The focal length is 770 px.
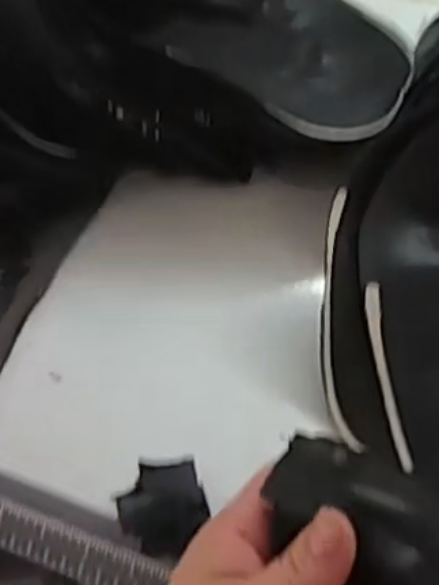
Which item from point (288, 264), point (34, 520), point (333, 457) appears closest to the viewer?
point (333, 457)

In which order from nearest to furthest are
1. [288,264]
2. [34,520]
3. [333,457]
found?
[333,457]
[34,520]
[288,264]

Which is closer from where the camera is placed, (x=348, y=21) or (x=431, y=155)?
(x=431, y=155)

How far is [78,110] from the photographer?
451mm

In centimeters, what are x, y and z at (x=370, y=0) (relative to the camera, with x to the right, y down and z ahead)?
(11.9, -23.0, 58.6)

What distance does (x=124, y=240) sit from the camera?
48.8 centimetres

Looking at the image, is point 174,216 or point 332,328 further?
point 174,216

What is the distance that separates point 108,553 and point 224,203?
21.9 cm

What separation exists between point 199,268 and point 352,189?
11.6 cm

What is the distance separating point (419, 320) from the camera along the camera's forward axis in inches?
16.47

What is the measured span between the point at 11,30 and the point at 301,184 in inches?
7.92

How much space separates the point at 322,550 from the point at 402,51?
31.6 cm

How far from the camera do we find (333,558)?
269mm

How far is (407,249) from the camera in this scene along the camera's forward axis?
16.54 inches

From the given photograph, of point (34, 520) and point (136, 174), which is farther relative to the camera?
point (136, 174)

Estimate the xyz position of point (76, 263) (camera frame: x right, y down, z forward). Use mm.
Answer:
(-89, -19, 479)

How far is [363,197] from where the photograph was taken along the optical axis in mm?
416

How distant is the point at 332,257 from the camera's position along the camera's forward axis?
41.4cm

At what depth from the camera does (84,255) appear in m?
0.482

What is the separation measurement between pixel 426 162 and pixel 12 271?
25.5 centimetres

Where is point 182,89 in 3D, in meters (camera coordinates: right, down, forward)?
(-0.022, -0.121, 0.444)

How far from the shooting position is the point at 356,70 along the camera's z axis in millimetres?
463

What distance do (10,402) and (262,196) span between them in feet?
0.656
